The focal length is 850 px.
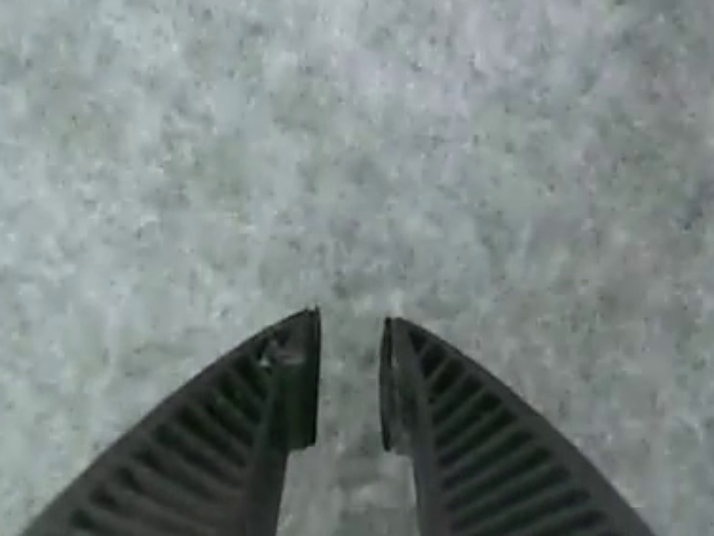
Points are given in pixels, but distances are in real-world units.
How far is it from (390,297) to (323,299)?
11 millimetres

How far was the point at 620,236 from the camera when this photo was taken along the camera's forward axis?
14.3 centimetres

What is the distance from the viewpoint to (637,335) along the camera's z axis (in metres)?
0.14

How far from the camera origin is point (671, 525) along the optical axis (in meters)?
0.14

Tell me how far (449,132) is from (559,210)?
0.075 ft

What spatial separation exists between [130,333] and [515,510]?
2.67 inches

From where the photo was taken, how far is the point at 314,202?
137 mm

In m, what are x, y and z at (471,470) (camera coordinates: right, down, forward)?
(0.013, 0.023, 0.100)

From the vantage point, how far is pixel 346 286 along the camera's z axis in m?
0.14

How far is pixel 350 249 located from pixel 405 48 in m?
0.04

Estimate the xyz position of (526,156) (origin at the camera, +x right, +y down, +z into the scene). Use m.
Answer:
(0.028, -0.019, 0.141)

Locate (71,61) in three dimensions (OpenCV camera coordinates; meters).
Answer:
(-0.043, -0.031, 0.132)

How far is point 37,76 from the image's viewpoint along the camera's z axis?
0.13 m

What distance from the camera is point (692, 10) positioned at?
144 mm

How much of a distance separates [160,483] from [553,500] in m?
0.04

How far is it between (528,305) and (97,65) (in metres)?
0.08

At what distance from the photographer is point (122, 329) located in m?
0.13

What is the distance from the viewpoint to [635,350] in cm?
14.3
